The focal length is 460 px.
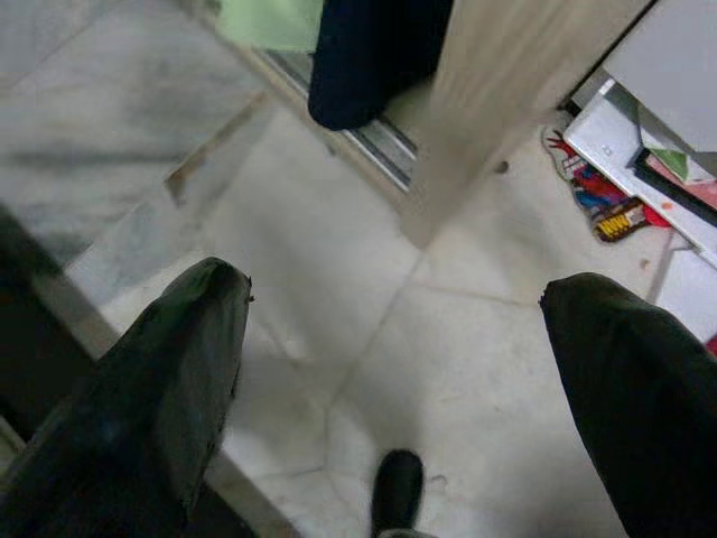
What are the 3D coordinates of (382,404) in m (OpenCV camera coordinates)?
(0.036, 0.201, 0.663)

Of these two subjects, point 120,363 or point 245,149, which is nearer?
point 120,363

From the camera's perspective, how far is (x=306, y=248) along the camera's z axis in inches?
26.68

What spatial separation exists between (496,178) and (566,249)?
14.6 centimetres

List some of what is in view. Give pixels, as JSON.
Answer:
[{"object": "wooden post", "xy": [494, 111]}, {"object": "dark garment", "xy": [370, 57]}]

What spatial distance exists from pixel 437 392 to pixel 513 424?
0.387 ft

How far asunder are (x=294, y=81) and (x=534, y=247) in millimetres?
416

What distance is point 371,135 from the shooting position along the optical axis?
0.624m

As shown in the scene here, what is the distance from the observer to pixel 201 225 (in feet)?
2.245

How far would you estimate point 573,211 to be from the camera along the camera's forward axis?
2.189ft

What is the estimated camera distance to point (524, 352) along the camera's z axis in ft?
2.165

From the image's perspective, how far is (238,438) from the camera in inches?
26.33

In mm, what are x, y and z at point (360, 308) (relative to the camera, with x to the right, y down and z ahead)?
(4, 62, 672)

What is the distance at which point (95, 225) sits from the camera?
2.250ft

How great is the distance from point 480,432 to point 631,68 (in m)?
0.497

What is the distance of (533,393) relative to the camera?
0.655m

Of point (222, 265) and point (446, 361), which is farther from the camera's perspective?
point (446, 361)

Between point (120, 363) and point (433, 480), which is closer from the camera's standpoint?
point (120, 363)
